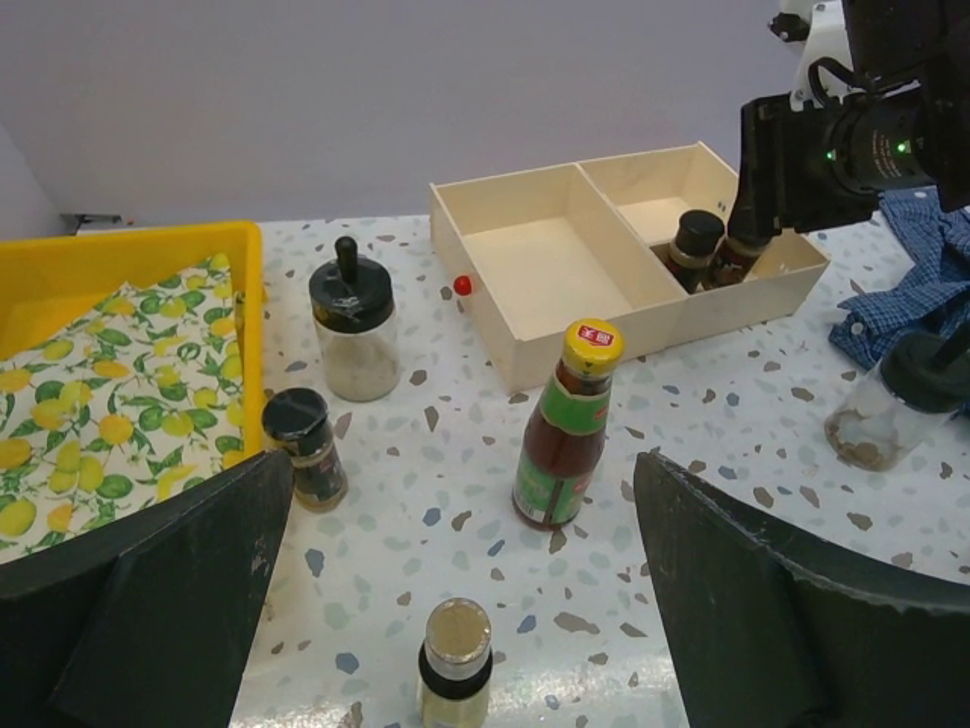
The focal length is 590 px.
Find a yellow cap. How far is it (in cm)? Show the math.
Pixel: (594, 342)
Edge pixels: (564, 341), (622, 352)
Span in the image = √((622 − 564)² + (352 − 341)²) = 59 px
Physical span ≈ 3.1 cm
Distance = focal length × physical span ÷ span in the image = 590 × 3.1 ÷ 59 = 31.0 cm
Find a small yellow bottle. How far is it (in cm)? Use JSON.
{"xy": [456, 651], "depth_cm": 24.7}
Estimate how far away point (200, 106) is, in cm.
58.6
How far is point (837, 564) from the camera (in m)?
0.079
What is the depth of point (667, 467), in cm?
12.6
